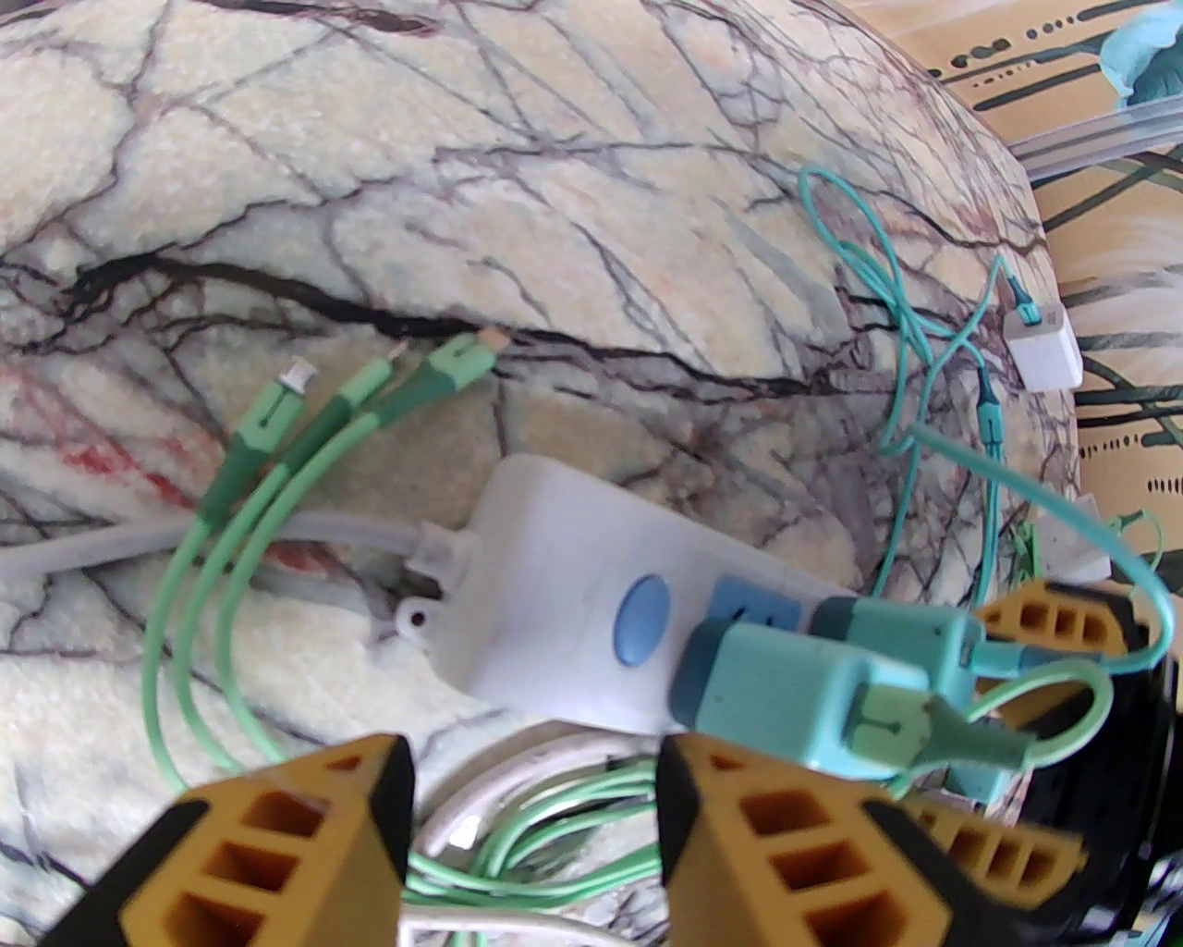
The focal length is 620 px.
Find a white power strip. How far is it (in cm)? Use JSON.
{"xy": [554, 573], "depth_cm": 11.4}
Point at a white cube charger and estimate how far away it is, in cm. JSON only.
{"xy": [1042, 347], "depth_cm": 28.2}
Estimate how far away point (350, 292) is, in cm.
13.4
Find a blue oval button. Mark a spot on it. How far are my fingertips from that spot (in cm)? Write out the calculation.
Where the fingertips would meet: at (506, 740), depth ≈ 9.2 cm
Blue oval button: at (642, 620), depth ≈ 12.0 cm
Ahead = object depth - fingertip depth = 12.0 - 9.2 = 2.8 cm
Right of the fingertips ≈ 2.6 cm
Down from the fingertips ≈ -1.3 cm
Straight-line distance = √(ahead² + right² + down²) = √(2.8² + 2.6² + (-1.3)²) = 4.0 cm
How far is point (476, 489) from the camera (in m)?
0.145
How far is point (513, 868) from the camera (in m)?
0.142
